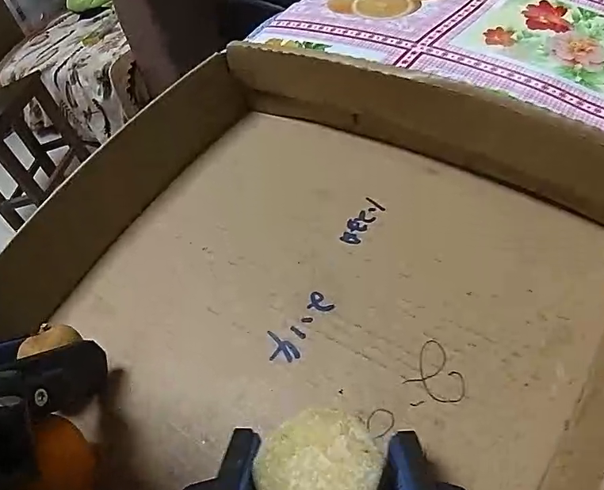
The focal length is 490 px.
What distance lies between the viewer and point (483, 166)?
0.18 metres

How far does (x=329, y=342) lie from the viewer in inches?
5.97

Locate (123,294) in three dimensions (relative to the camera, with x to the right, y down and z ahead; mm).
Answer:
(-72, 19, 188)

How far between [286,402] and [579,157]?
127 millimetres

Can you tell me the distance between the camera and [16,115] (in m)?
1.40

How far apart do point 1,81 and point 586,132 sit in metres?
2.48

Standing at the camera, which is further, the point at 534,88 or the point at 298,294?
the point at 534,88

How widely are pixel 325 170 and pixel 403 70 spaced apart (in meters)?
0.05

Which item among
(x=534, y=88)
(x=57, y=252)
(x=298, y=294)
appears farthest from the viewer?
(x=534, y=88)

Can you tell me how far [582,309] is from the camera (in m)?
0.14

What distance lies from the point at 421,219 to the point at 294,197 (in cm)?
5.2

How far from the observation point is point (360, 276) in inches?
6.49

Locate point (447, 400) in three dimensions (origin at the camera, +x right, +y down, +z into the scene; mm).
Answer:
(42, 44, 131)

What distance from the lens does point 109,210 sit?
20.6cm

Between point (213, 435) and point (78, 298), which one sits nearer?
point (213, 435)

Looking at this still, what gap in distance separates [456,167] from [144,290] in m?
0.13

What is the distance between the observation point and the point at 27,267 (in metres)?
0.18

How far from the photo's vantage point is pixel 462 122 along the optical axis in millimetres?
173

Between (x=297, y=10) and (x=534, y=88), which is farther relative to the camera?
(x=297, y=10)

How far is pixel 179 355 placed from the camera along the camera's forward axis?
0.16 m

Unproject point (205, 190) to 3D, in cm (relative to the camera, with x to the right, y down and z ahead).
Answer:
(-4.3, -2.5, 21.5)

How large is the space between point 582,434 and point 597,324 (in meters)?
0.04

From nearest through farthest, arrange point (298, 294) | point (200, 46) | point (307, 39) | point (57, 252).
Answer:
point (298, 294) → point (57, 252) → point (307, 39) → point (200, 46)
